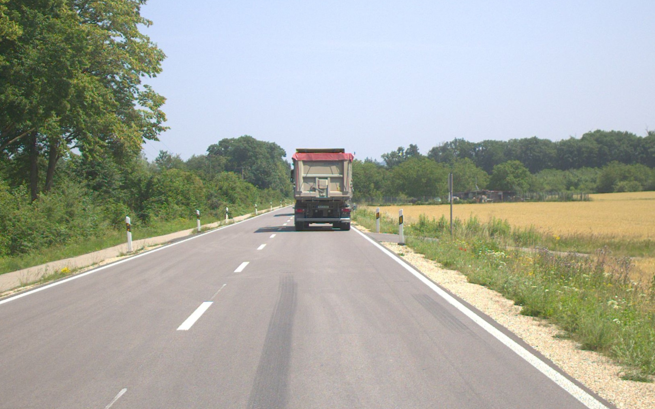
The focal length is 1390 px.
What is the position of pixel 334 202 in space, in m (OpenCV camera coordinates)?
(0.30, -0.07, 59.96)

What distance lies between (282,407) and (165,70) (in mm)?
66085

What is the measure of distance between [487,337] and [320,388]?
4491 millimetres

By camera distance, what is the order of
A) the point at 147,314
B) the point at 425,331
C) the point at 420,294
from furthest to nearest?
1. the point at 420,294
2. the point at 147,314
3. the point at 425,331

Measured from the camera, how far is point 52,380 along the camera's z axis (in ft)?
38.5

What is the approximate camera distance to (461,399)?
10.5 meters

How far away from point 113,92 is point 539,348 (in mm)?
52345

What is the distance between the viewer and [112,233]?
5646 cm

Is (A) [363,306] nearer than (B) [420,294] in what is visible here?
Yes

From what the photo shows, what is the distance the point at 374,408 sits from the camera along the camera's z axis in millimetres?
9924

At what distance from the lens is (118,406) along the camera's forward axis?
399 inches

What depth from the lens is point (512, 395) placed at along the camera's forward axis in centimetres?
1072

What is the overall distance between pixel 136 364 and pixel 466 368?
2972 millimetres

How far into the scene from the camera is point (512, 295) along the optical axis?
74.8 ft

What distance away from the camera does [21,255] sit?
1695 inches

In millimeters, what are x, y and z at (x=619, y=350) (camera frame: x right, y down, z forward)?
(3020, 1496, 14340)

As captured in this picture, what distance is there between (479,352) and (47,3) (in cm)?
4275

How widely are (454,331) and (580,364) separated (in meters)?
2.74

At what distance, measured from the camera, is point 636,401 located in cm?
1070

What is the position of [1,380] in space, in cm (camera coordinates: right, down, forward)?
(-276, 149, 1176)

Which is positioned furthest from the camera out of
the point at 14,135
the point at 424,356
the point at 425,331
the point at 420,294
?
the point at 14,135

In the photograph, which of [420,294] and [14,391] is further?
[420,294]

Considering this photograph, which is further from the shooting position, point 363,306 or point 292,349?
point 363,306
